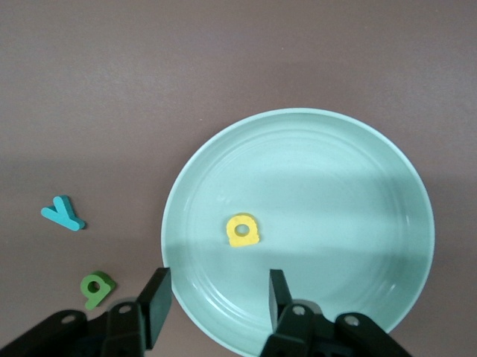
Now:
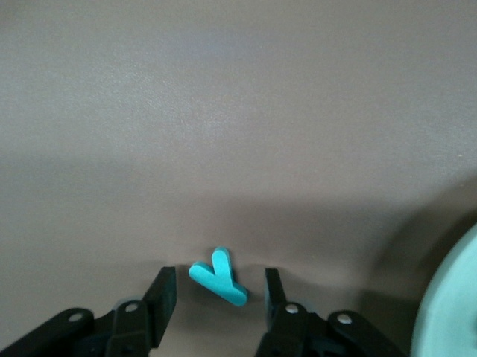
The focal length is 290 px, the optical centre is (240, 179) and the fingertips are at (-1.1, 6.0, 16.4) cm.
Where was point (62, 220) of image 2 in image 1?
out of view
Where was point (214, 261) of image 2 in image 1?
[55, 203]
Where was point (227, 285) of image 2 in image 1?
[66, 217]
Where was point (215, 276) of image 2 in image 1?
[57, 213]
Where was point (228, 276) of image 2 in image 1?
[65, 212]
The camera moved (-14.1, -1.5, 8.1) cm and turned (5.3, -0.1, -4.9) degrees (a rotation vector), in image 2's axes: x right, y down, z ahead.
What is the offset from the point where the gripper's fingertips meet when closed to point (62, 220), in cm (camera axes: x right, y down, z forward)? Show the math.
Same point in image 1: out of view, so can't triangulate
Depth ≈ 16.6 cm
Right of the camera = (x - centre x) · depth / focal length = (62 - 240) · 16.6 / 290 = -10.2 cm
Down from the camera = (y - centre y) · depth / focal length = (220 - 179) · 16.6 / 290 = 2.3 cm
From the fingertips = (right, down, depth) - fingertips = (-10.2, 2.3, 16.6) - (-1.1, 6.0, 16.4) = (-9.1, -3.7, 0.2) cm
Would the fingertips close on that exact spot? no
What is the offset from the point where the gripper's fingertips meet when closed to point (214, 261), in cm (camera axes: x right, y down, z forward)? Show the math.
Same point in image 1: (55, 203)
Lens distortion: small
Corrected for the turn = (55, 203) rotated by (-5.3, 0.1, 4.9) degrees = (51, 214)
Parallax in x = 51 - 214 = -163 px
Pixels from centre = 51 - 240 = -189 px
Depth = (focal length · move right - pixels from centre · move ahead) / parallax = (290 · (-14.1) - (-189) · 8.1) / (-163) = (-4089 - (-1530.9)) / (-163) = -2558.1 / (-163) = 15.7 cm
Right of the camera = (x - centre x) · depth / focal length = (214 - 240) · 15.7 / 290 = -1.4 cm
Down from the camera = (y - centre y) · depth / focal length = (261 - 179) · 15.7 / 290 = 4.4 cm
From the fingertips = (right, down, depth) - fingertips = (-1.4, 4.4, 15.7) - (-1.1, 6.0, 16.4) = (-0.3, -1.6, -0.7) cm
Would the fingertips close on that exact spot? maybe
